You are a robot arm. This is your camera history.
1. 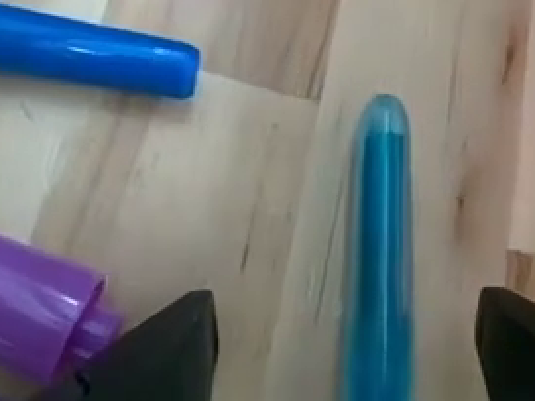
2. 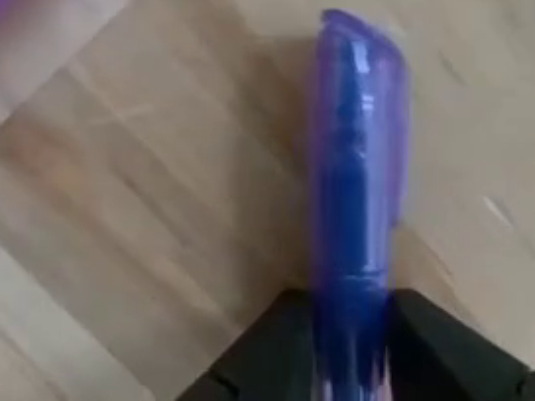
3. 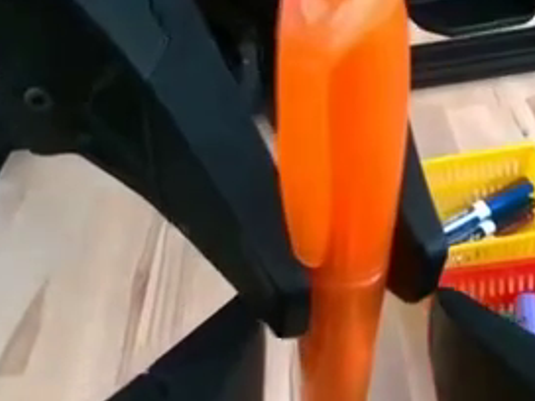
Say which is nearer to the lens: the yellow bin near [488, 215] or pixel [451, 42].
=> The yellow bin near [488, 215]
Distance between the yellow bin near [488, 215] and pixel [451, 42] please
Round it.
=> Roughly 33 centimeters
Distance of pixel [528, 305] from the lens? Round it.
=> Roughly 44 centimeters
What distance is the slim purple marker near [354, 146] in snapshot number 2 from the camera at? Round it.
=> Roughly 8 centimeters
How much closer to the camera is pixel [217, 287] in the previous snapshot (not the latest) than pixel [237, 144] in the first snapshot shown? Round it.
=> 2 centimeters
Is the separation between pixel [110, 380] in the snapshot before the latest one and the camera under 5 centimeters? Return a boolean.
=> False
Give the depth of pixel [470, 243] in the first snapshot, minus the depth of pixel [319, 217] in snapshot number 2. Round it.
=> 4 centimeters
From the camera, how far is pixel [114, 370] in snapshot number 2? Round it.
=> Roughly 10 centimeters
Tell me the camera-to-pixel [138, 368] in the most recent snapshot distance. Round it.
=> Roughly 52 centimeters
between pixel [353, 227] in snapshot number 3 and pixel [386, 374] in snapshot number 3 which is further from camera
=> Pixel [386, 374] in snapshot number 3
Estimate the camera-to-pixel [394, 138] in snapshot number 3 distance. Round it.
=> Roughly 7 centimeters
